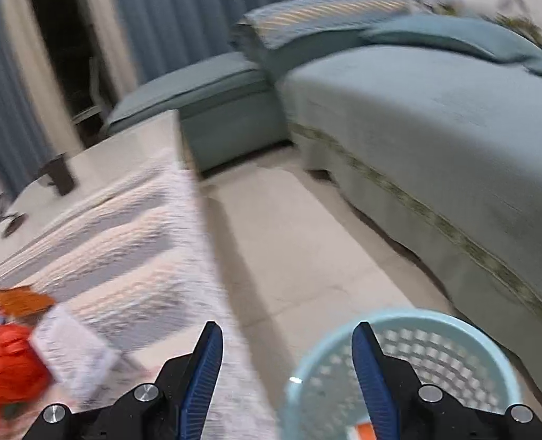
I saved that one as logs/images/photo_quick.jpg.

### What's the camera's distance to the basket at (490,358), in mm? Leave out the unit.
290

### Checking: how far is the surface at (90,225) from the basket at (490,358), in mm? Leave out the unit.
615

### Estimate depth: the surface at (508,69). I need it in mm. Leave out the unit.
540

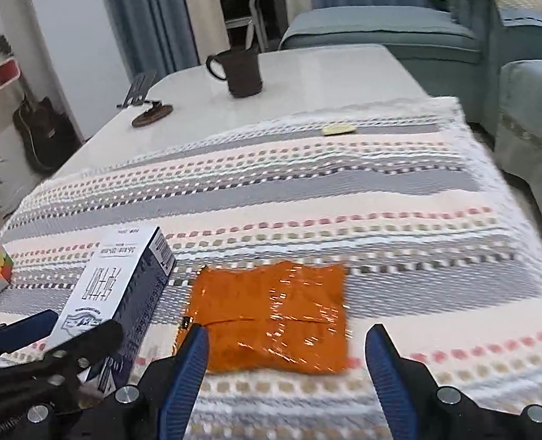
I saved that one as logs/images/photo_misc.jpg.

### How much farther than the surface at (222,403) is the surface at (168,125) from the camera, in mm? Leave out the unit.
389

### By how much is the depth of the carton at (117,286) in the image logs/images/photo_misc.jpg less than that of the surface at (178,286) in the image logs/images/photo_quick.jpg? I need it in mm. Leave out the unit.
105

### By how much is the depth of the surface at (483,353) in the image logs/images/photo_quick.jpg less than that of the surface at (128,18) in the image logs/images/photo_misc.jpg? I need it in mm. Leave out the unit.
1497

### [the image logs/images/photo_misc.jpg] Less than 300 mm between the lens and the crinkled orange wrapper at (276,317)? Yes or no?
yes

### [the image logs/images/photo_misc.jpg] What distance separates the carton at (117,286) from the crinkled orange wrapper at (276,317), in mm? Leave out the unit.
110

